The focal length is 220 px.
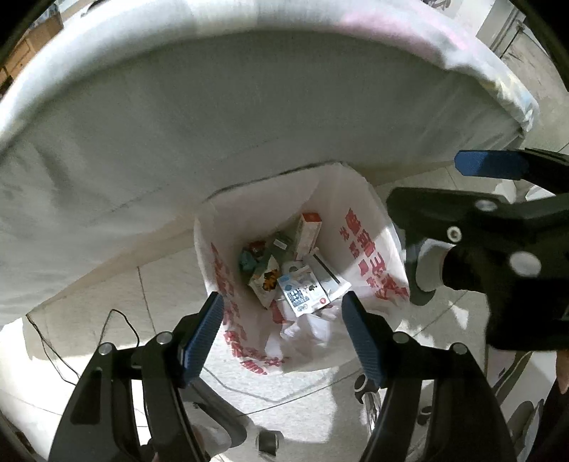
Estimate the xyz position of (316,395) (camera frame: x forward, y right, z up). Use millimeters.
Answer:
(381, 75, -341)

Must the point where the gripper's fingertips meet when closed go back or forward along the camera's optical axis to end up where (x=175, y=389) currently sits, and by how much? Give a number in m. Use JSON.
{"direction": "back", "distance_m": 0.078}

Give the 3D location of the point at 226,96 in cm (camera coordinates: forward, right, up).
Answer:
(7.4, -2.3, 5.8)

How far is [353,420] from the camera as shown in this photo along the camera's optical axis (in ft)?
1.193

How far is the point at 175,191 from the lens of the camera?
0.502 feet

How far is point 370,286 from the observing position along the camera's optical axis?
0.306 meters

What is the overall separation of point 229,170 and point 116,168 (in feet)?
0.322

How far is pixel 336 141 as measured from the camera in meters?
0.180

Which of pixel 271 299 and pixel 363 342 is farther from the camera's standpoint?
pixel 271 299

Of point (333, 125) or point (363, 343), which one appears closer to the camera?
point (363, 343)

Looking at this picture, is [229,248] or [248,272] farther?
[248,272]

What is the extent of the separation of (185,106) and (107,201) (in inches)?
3.31

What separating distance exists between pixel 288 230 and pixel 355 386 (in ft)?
1.214

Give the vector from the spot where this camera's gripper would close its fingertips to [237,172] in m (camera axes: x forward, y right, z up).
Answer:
(0.049, -0.039, 0.092)

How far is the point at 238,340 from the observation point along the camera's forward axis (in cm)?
21.6

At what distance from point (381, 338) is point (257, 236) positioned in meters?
0.339

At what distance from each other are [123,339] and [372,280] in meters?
0.545

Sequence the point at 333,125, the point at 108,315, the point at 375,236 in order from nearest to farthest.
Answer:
the point at 333,125
the point at 375,236
the point at 108,315

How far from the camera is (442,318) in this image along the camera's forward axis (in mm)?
442

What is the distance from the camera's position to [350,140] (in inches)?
7.21

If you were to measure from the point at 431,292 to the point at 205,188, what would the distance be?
53.3cm

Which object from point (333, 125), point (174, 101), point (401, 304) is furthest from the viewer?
point (401, 304)

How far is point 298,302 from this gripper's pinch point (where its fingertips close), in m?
0.249

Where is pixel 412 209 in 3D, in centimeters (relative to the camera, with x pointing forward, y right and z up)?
(7.2, 4.9, 1.1)

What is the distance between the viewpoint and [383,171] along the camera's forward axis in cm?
37.0

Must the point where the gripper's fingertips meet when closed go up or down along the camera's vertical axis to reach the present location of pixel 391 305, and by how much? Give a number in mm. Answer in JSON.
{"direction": "down", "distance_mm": 48}

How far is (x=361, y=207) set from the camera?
11.21 inches
